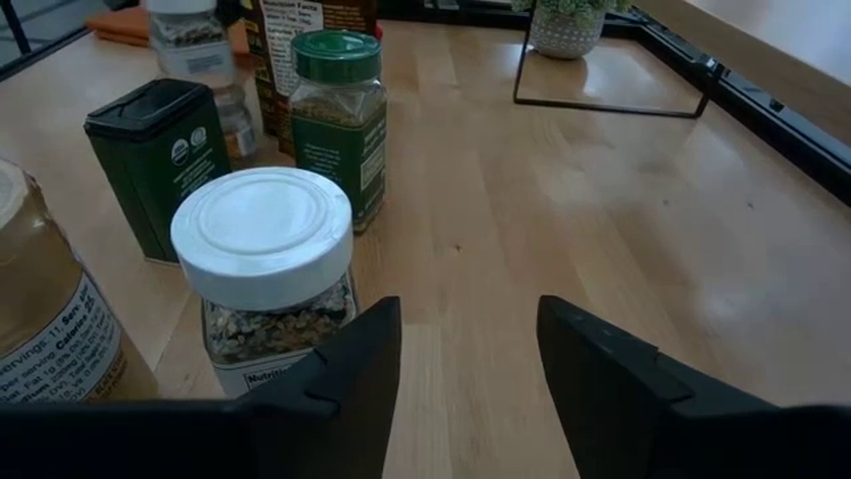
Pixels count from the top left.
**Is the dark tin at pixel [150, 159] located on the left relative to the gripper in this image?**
yes

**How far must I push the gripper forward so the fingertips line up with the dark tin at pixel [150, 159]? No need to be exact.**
10 cm

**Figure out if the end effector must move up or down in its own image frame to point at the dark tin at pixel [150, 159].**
up

